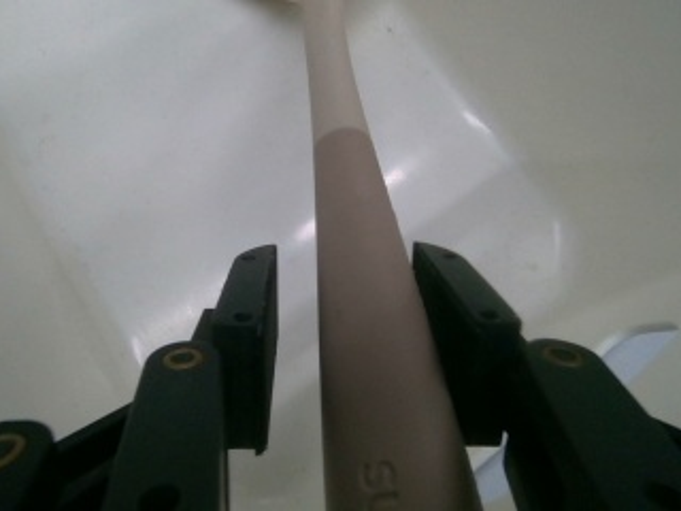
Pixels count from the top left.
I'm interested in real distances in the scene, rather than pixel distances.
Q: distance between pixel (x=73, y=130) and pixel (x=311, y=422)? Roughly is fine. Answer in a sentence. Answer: Pixel (x=73, y=130) and pixel (x=311, y=422) are 6in apart.
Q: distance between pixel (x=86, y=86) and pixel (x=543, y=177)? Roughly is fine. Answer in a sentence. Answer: Pixel (x=86, y=86) and pixel (x=543, y=177) are 8in apart.
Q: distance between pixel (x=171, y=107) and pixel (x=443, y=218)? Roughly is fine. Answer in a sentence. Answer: Pixel (x=171, y=107) and pixel (x=443, y=218) are 5in apart.
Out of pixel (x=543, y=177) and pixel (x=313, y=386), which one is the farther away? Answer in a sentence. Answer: Ranking pixel (x=543, y=177) and pixel (x=313, y=386) by depth, the farther comes out as pixel (x=543, y=177).
